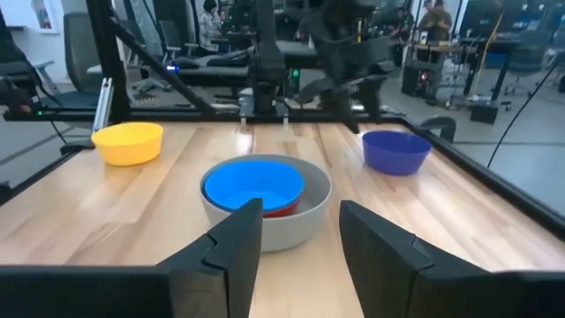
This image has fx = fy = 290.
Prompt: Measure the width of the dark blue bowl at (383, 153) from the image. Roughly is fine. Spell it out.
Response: one hundred five millimetres

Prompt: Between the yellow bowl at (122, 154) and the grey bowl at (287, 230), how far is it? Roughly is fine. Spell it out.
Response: three hundred forty-three millimetres

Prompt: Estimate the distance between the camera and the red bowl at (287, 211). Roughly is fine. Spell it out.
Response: three hundred sixteen millimetres

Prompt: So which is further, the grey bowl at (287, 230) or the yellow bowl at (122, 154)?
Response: the yellow bowl

